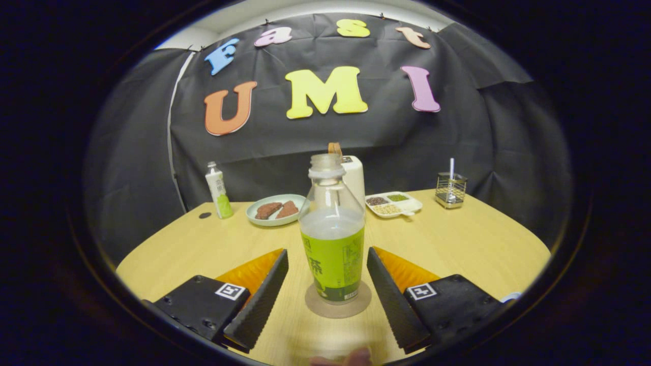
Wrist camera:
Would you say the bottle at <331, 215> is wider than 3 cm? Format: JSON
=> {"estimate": true}
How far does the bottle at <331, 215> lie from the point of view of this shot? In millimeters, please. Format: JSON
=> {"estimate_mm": 127}
